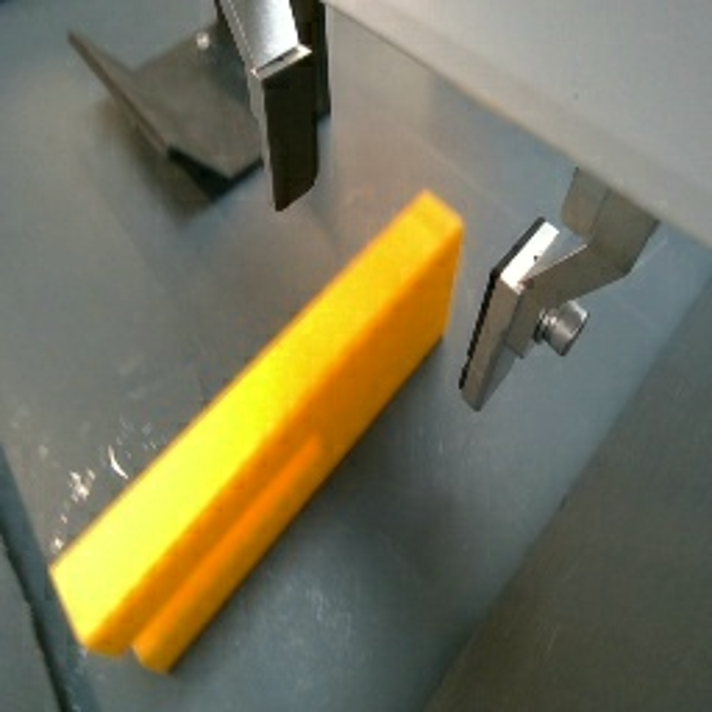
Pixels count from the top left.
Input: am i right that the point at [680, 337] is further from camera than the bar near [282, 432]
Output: Yes
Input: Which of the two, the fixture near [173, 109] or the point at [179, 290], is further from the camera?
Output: The fixture near [173, 109]
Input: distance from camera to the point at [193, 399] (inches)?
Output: 7.6 in
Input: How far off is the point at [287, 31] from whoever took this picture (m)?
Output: 0.122 m
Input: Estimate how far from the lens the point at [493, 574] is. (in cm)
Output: 15.8 cm
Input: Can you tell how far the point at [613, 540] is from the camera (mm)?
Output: 135 mm
